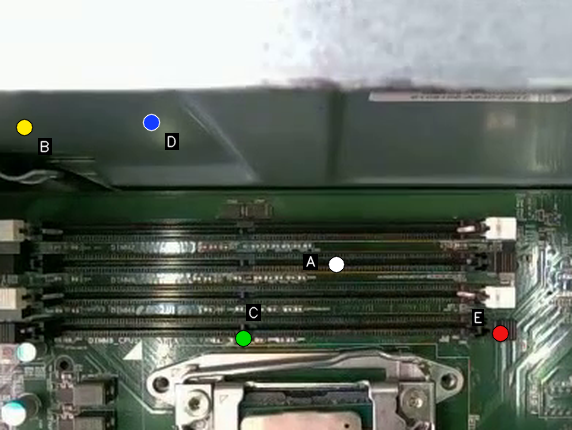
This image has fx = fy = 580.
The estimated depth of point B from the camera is 13.0 cm.
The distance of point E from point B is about 13.6 cm.
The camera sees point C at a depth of 18.7 cm.
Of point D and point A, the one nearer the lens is point D.
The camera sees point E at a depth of 16.5 cm.
